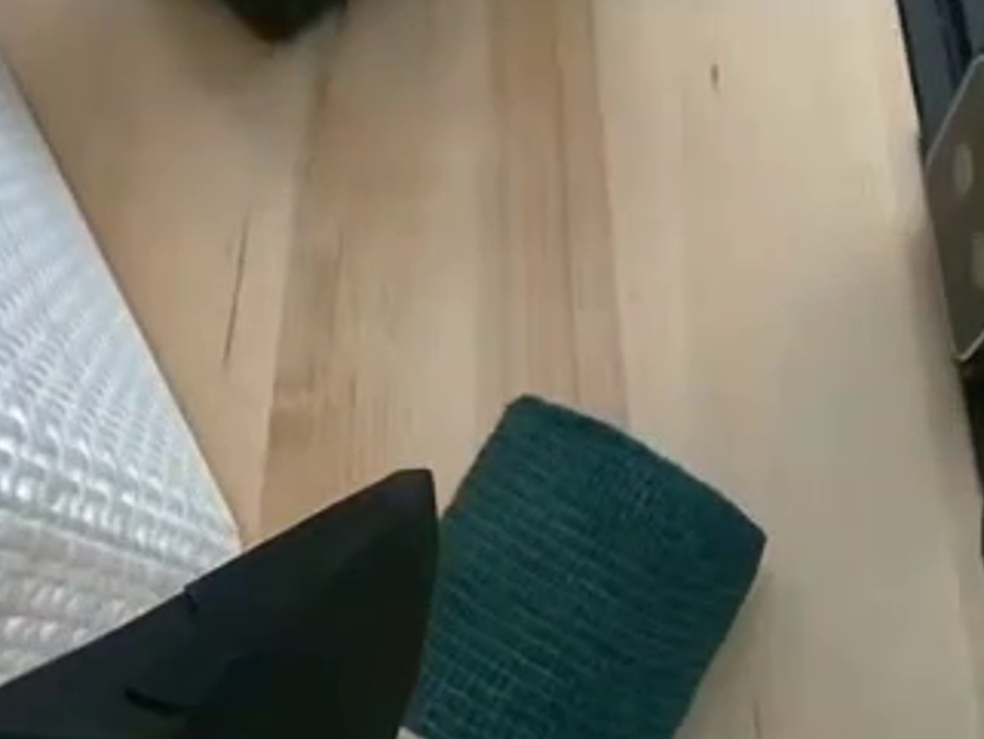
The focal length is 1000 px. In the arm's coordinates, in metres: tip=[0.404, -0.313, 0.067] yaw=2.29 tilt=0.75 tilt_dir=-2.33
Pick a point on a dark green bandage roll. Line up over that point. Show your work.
Dark green bandage roll: at (599, 553)
Going straight down, the gripper lands at: (721, 583)
Error right in the image ≈ -0.019 m
Error up in the image ≈ 0.003 m
Image right, in the arm's axes = (cos(yaw), sin(yaw)) = (cos(2.29), sin(2.29)) = (-0.659, 0.752)
Image up, in the arm's axes = (-sin(yaw), cos(yaw)) = (-0.752, -0.659)
Move = error right × image right + error up × image up = -0.019 × (-0.659, 0.752) + 0.003 × (-0.752, -0.659) = (0.010, -0.016) m
New position = tip + move = (0.404, -0.313) + (0.010, -0.016) = (0.414, -0.329) m
Length of the move = √(0.010² + (-0.016)²) = 0.019 m
Lined up to begin with (within 0.02 m)? 0.019 < 0.02, so yes
